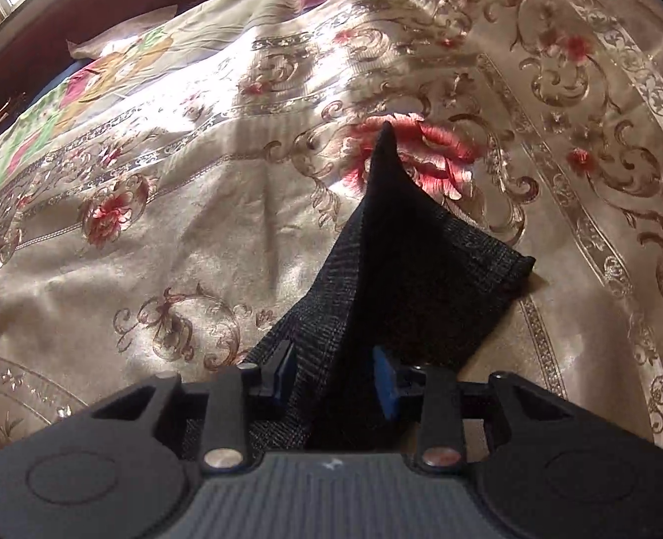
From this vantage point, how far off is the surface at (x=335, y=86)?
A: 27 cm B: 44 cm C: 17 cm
A
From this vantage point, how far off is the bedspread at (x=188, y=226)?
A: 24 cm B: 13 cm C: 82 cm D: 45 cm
A
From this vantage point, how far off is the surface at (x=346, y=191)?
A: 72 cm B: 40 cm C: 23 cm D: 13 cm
C
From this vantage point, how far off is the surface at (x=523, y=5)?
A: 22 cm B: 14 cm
A
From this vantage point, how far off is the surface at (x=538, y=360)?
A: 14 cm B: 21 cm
A
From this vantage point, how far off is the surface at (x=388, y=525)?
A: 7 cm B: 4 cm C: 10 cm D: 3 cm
B
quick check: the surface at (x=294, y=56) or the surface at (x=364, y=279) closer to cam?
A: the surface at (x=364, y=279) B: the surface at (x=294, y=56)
A
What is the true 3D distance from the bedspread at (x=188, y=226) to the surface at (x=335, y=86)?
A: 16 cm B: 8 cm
A
